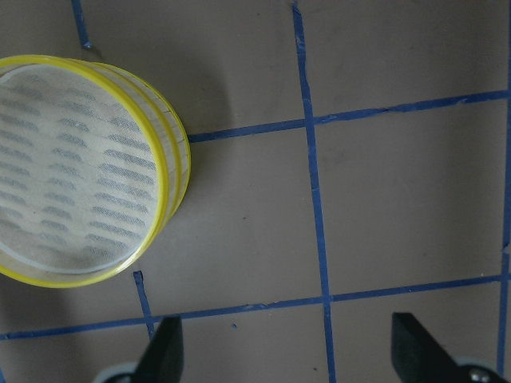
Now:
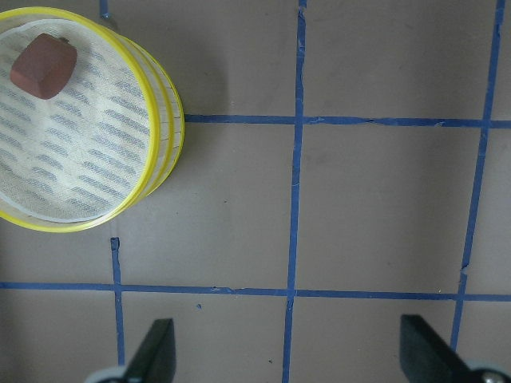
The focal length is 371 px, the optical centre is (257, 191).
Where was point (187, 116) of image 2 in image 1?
[190, 136]
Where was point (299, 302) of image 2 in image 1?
[336, 307]
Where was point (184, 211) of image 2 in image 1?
[204, 234]
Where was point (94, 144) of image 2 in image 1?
[100, 188]
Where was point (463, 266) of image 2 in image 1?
[504, 246]
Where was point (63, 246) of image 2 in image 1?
[87, 288]
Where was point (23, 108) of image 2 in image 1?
[19, 163]
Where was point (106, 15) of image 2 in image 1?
[88, 45]
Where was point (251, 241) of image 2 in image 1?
[277, 254]
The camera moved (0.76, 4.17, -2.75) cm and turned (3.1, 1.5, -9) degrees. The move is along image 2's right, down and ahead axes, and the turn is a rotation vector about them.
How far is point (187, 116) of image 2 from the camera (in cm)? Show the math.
Same point in image 1: (190, 136)
Lens distortion: small
With the camera's turn undone = (190, 136) rotated by (-3.1, -1.5, 9) degrees = (188, 146)
Disparity in y = 146 - 116 = 30 px
Pixels from centre = 146 - 191 = -45 px
Depth = (focal length × move down - pixels from centre × move ahead) / disparity = (371 × 4.17 - (-45) × (-2.75)) / 30 = (1547.07 - 123.75) / 30 = 1423.32 / 30 = 47.4 cm
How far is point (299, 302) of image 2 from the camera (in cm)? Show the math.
Same point in image 1: (336, 307)
Lens distortion: small
With the camera's turn undone = (336, 307) rotated by (-3.1, -1.5, 9) degrees = (306, 339)
Disparity in y = 339 - 302 = 37 px
Pixels from centre = 339 - 191 = 148 px
Depth = (focal length × move down - pixels from centre × move ahead) / disparity = (371 × 4.17 - 148 × (-2.75)) / 37 = (1547.07 - (-407)) / 37 = 1954.07 / 37 = 52.8 cm
